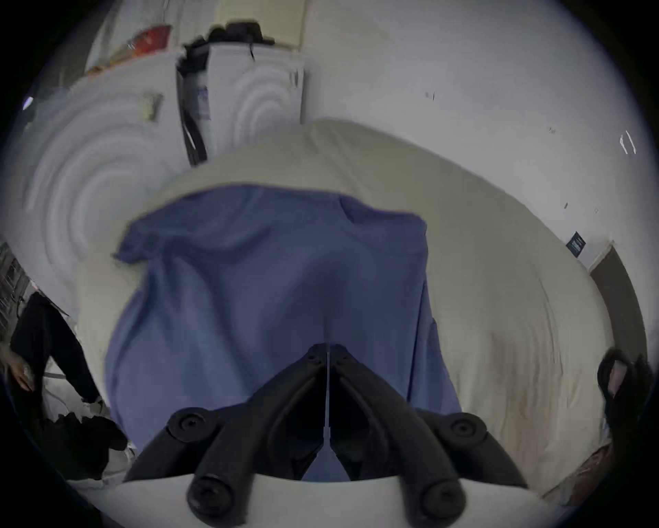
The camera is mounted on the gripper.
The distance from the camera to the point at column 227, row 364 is 14.3 centimeters.
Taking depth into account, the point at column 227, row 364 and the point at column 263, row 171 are 32.3 centimeters apart.
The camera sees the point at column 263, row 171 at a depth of 32.5 centimeters.
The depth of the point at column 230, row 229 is 22.5 centimeters.
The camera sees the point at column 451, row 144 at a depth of 69.8 centimeters.
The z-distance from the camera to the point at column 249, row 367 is 14.6 centimeters.
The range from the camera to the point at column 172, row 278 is 17.5 centimeters.
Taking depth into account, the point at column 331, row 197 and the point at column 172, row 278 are 23.8 centimeters apart.
